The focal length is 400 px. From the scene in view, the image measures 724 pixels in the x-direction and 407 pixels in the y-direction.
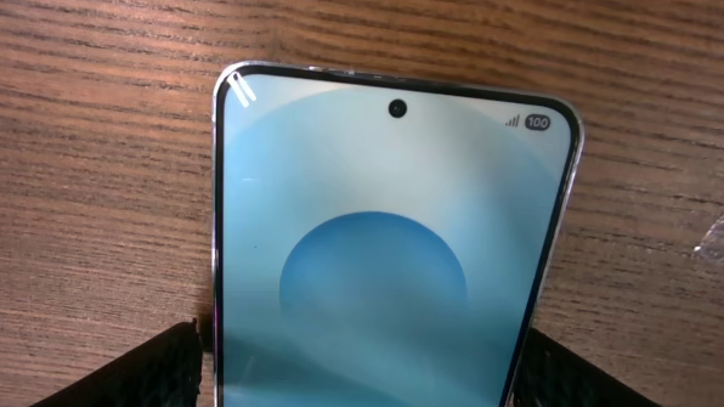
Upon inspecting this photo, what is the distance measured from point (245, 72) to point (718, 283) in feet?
0.380

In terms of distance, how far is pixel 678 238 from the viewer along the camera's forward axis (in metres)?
0.088

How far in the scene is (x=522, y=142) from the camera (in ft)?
0.256

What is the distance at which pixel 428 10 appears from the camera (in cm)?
7.6

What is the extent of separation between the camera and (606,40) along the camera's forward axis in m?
0.077

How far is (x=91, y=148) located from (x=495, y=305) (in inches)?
3.77

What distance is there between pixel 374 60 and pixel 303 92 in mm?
16

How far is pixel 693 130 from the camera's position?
0.270 ft

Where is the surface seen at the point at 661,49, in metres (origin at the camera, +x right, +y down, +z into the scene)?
(0.059, -0.030, 0.077)

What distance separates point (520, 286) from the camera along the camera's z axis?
0.086 meters

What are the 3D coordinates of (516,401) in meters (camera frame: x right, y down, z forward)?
(0.038, 0.048, 0.095)

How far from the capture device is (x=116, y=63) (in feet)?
0.266

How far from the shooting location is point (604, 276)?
91 mm

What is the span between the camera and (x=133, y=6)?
0.255 feet

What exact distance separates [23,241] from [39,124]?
1.16 inches

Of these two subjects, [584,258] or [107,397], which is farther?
[584,258]

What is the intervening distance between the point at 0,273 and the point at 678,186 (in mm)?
160

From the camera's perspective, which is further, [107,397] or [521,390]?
[521,390]

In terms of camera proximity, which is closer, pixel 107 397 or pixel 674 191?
pixel 107 397

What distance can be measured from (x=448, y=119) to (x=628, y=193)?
4.5cm

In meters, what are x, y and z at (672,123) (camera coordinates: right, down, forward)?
(0.064, -0.017, 0.081)
